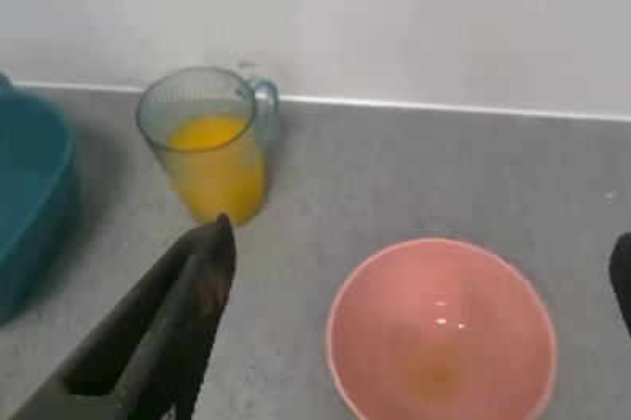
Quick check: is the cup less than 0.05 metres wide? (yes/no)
no
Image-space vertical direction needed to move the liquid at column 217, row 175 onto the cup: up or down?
up
